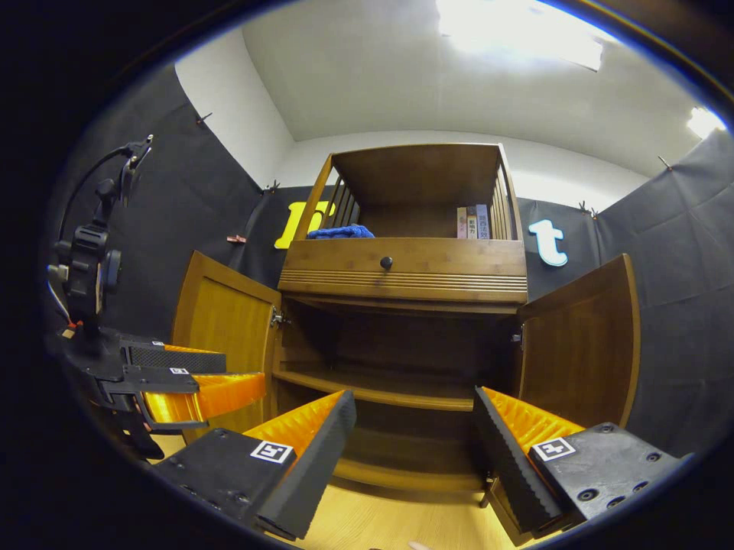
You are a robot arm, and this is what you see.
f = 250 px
In this image, the depth of the wooden shoe cabinet at pixel (403, 279) is roughly nineteen inches.
Between the wooden shoe cabinet at pixel (403, 279) and the spot at (581, 227), the distance is forty-five inches.
Relative to the camera, the spot at (274, 279) sits at a depth of forty-three inches.
The distance between the lens and the spot at (407, 195) is thirty-seven inches.
In camera coordinates, the spot at (610, 186) has a depth of fifty inches.
Between the spot at (581, 227) and the spot at (470, 402), the more distant from the lens is the spot at (581, 227).
The z-distance from the camera to the spot at (561, 294) is ten inches.
